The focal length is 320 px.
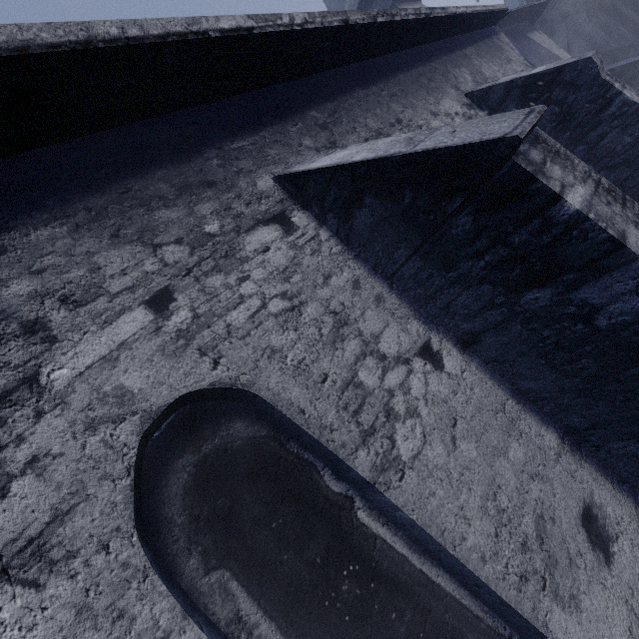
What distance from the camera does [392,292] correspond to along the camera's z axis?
2.55 m

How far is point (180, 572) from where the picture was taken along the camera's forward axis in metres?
1.60

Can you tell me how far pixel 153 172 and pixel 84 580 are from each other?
7.55 feet

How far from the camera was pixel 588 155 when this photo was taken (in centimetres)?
464

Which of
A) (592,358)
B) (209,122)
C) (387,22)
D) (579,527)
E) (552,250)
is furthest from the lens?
(387,22)

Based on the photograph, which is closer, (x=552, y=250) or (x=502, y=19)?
(x=552, y=250)

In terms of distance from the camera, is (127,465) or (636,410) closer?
(127,465)

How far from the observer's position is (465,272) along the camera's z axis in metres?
2.16

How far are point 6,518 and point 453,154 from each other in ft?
8.63

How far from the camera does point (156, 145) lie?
2.37 m

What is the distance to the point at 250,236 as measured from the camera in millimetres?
2295

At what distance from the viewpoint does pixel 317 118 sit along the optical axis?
328 centimetres

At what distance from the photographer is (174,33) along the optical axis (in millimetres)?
2039

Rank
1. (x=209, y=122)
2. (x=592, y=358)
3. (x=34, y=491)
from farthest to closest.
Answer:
1. (x=209, y=122)
2. (x=592, y=358)
3. (x=34, y=491)

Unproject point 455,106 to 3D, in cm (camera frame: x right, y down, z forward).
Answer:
(201, -314, 471)

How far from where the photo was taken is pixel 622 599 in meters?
2.04

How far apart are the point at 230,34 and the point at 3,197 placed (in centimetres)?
185

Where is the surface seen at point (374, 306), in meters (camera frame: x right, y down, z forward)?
(0.42, -0.10, 2.41)

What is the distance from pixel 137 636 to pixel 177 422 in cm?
91

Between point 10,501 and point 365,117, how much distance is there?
4228 millimetres

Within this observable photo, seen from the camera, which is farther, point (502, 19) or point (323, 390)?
point (502, 19)

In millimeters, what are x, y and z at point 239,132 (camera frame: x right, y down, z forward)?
(-694, -1616, 2758)

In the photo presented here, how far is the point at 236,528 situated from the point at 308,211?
224 cm
